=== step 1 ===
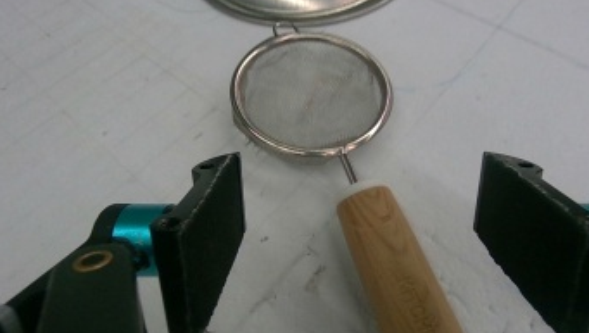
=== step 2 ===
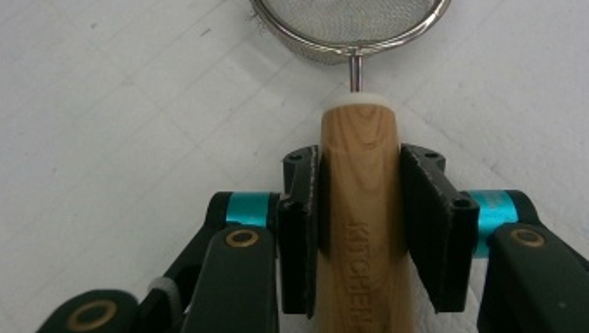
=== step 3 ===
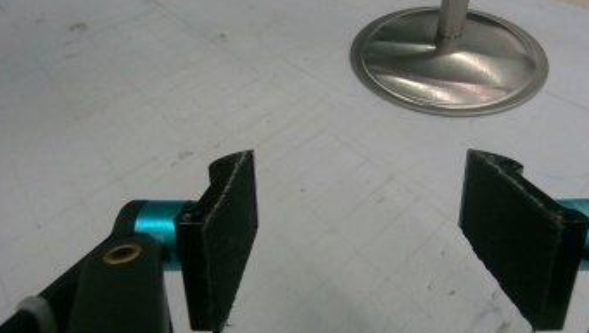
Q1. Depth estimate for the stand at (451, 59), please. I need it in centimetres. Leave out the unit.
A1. 26.7

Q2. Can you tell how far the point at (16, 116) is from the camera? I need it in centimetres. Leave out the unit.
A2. 29.4

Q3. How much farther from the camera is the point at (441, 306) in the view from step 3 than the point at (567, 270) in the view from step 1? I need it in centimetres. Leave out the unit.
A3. 9.6

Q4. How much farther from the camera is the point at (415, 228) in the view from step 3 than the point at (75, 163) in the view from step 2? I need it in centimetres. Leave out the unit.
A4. 6.2

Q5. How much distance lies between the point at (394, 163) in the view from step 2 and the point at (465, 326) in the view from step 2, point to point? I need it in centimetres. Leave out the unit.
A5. 4.8

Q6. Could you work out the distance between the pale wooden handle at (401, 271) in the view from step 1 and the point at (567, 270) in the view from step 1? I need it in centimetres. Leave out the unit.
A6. 5.2

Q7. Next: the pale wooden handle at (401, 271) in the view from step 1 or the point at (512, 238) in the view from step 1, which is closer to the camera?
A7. point at (512, 238) in the view from step 1

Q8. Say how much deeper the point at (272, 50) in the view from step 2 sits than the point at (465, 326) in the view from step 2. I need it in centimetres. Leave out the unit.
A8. 3.8

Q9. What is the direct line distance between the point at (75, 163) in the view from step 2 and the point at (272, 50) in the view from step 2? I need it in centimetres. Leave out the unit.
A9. 7.5

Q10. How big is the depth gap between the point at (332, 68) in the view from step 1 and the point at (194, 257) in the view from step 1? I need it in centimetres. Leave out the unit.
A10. 11.2

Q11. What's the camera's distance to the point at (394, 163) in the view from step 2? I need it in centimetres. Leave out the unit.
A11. 9.0

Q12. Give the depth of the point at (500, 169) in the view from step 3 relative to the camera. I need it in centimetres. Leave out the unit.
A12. 8.4

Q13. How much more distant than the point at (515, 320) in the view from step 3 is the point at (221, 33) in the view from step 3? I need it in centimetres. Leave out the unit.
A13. 19.1

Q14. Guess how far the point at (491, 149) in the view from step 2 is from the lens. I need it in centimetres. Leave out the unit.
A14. 11.1

